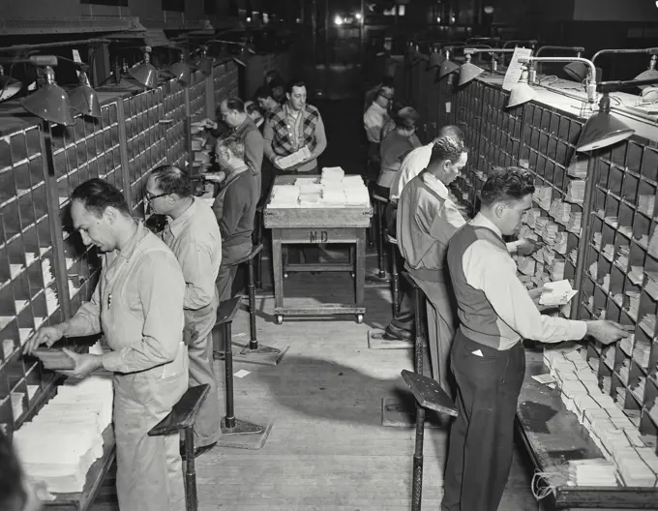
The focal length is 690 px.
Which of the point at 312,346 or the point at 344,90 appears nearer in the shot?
the point at 312,346

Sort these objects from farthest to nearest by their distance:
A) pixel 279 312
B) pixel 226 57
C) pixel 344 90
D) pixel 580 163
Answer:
pixel 344 90 → pixel 226 57 → pixel 279 312 → pixel 580 163

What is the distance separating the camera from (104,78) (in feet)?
21.5

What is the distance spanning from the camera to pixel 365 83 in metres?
25.1

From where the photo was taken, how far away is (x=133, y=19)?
7004 mm

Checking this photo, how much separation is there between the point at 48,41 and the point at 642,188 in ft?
19.4

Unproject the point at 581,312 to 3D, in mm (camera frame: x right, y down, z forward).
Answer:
(1676, 376, 4586)

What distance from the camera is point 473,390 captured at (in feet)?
11.7

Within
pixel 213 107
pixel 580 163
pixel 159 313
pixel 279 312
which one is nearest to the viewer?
pixel 159 313

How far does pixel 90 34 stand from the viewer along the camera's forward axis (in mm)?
7543

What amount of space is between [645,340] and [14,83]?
175 inches

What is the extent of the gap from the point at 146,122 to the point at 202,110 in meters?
3.32

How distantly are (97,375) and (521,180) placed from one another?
2.66 meters

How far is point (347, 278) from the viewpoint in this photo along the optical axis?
8461 mm

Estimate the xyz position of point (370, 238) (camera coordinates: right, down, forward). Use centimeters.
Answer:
(58, -24, 973)

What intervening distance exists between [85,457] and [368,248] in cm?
656

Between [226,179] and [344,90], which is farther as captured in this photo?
[344,90]

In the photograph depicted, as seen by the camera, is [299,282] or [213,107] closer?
[299,282]

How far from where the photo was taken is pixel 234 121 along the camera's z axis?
7.36m

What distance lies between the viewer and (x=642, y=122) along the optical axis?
4035mm

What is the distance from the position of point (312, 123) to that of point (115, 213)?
19.2ft

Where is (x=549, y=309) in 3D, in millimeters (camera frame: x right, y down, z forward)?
(1576, 385, 4938)

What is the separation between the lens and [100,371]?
4219 millimetres
